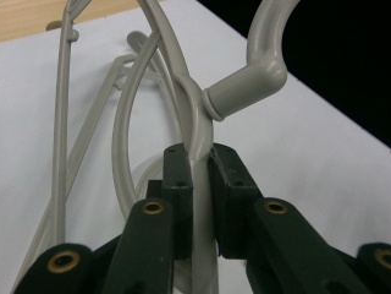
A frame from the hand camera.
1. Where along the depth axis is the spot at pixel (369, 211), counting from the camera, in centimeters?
33.9cm
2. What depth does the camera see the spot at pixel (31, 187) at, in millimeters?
195mm
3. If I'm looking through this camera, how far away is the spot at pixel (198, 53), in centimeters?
39.0cm
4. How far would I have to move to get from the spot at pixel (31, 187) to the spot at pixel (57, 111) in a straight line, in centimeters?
6.3cm
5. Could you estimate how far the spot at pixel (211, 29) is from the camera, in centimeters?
44.2cm
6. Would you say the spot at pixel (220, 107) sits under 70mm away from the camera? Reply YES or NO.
NO
